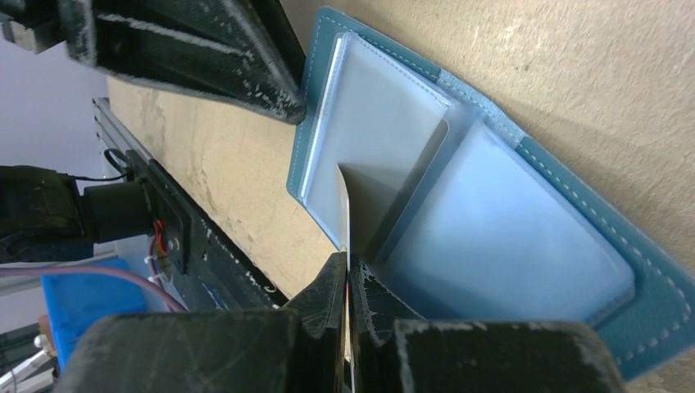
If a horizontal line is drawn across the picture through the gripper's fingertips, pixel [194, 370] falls below it.
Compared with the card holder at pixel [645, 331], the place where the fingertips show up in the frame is higher.
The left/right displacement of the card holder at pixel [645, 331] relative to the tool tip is 7.8 cm to the right.
